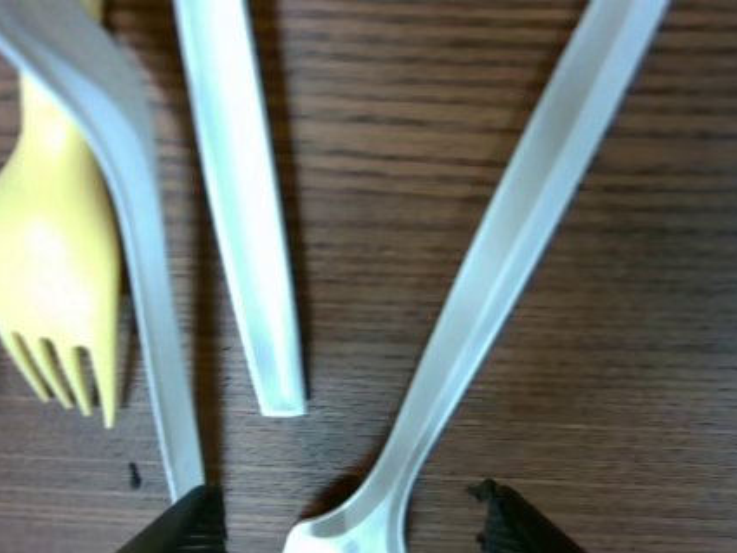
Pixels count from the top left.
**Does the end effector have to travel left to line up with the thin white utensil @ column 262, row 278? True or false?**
True

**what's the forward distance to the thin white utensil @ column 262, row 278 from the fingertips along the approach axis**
2.0 centimeters

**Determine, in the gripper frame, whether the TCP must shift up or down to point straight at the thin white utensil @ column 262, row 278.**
Up

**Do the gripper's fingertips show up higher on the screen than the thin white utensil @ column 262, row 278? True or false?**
False

